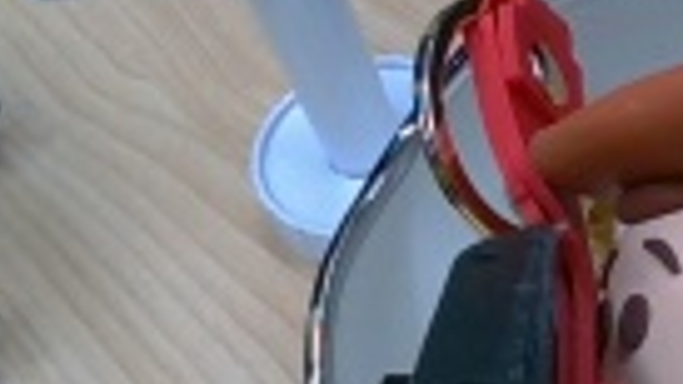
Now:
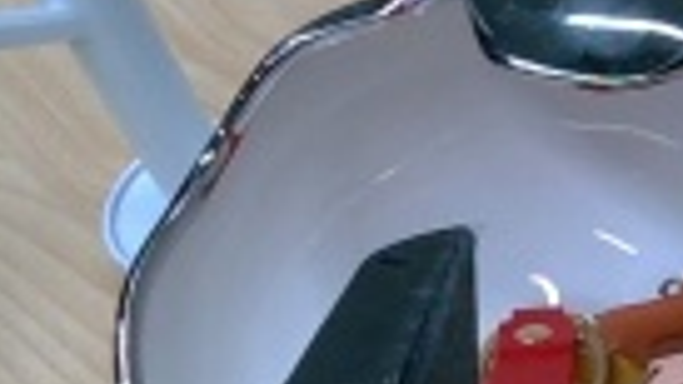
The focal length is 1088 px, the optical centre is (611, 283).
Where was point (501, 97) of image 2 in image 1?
out of view
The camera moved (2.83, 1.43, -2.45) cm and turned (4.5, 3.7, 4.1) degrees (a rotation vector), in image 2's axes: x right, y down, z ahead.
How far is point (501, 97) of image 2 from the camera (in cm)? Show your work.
Match in image 1: out of view, so can't triangulate
Estimated depth ≈ 20.7 cm
